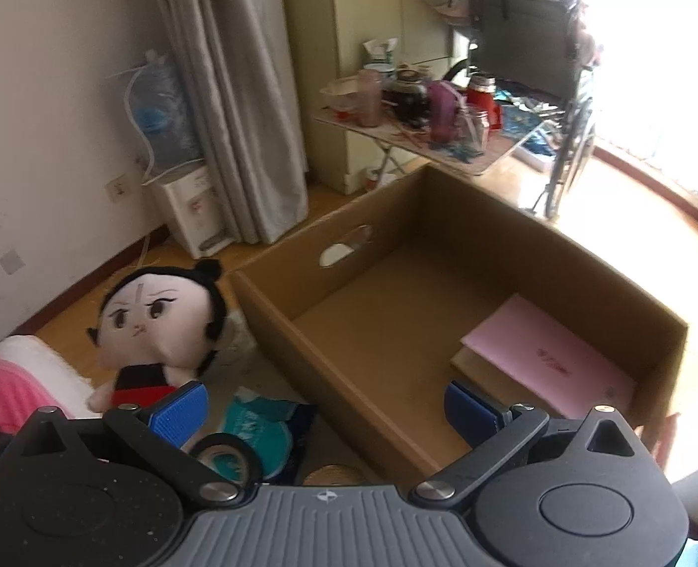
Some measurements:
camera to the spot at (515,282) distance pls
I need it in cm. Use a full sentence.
In camera coordinates, the spot at (515,282) has a depth of 41.3 cm.
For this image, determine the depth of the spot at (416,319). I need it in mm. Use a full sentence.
In this image, the depth of the spot at (416,319) is roughly 422 mm.
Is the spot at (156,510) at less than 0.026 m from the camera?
No
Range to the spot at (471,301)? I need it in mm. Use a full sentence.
Relative to the camera, the spot at (471,301) sits at a depth of 430 mm.
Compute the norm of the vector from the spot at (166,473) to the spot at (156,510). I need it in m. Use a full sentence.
The estimated distance from the spot at (156,510) to the spot at (166,473) is 0.014 m.
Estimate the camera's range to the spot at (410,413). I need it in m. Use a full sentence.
The range from the camera to the spot at (410,413) is 0.345 m.
